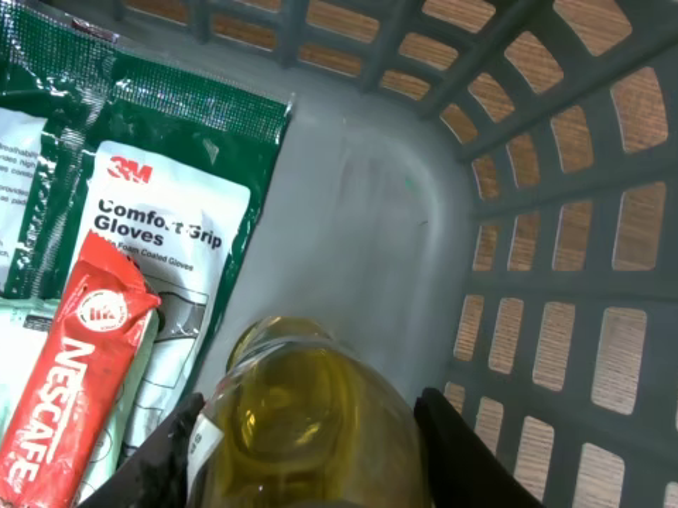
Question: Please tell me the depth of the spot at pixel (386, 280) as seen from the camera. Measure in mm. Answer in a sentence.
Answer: The estimated depth of the spot at pixel (386, 280) from the camera is 203 mm.

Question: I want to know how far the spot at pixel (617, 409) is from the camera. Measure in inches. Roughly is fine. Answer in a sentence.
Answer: From the lens, the spot at pixel (617, 409) is about 5 in away.

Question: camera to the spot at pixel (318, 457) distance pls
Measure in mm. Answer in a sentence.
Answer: Measured from the camera, the spot at pixel (318, 457) is 72 mm away.

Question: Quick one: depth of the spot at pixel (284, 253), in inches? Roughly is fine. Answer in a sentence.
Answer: From where the picture was taken, the spot at pixel (284, 253) is about 8 in away.

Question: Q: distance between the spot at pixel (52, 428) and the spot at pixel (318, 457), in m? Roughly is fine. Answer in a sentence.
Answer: Taking depth into account, the spot at pixel (52, 428) and the spot at pixel (318, 457) are 0.11 m apart.

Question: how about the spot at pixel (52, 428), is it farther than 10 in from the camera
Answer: nope

